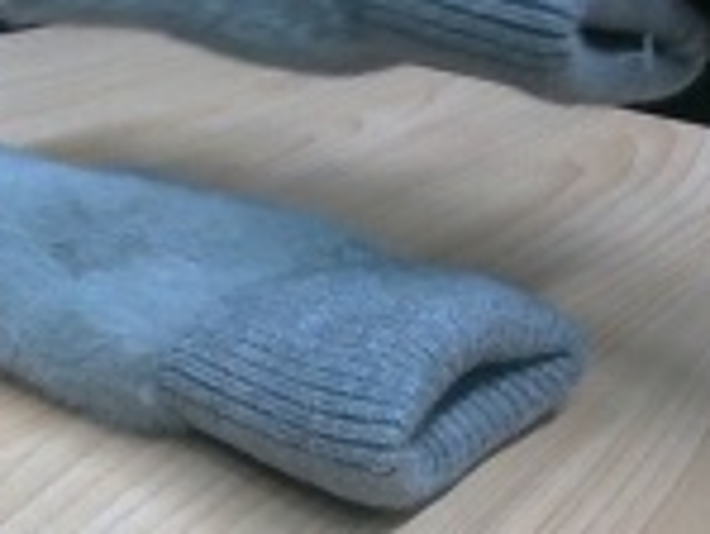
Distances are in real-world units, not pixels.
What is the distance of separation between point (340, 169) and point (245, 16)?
0.142 meters

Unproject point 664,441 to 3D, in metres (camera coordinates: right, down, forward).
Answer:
(0.072, 0.041, 0.243)

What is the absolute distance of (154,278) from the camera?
0.820 ft

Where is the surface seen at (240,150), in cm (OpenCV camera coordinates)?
(-4.7, -4.7, 42.3)

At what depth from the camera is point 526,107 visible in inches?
19.81

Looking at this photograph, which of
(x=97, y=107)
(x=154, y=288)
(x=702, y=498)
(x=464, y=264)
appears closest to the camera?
(x=702, y=498)

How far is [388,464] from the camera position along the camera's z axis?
20.1cm

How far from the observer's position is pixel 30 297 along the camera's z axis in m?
0.250

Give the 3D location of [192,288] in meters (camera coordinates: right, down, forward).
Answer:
(-0.039, 0.005, 0.246)

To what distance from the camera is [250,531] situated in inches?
8.09

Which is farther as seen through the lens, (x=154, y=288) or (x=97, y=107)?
(x=97, y=107)

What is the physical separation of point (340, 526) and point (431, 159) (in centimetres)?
23.6

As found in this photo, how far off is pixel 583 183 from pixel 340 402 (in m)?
0.230

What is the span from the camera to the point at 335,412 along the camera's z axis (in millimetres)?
203

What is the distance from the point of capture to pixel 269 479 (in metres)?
0.221

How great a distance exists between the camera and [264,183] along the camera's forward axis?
15.32 inches

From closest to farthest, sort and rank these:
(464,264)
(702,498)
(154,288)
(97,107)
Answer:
(702,498) < (154,288) < (464,264) < (97,107)

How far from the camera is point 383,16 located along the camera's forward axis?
25.0 centimetres

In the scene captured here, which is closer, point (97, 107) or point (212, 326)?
point (212, 326)

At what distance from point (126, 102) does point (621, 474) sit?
1.057ft

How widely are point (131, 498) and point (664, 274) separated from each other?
192mm

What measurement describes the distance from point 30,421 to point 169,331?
39 millimetres

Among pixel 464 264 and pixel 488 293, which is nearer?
pixel 488 293
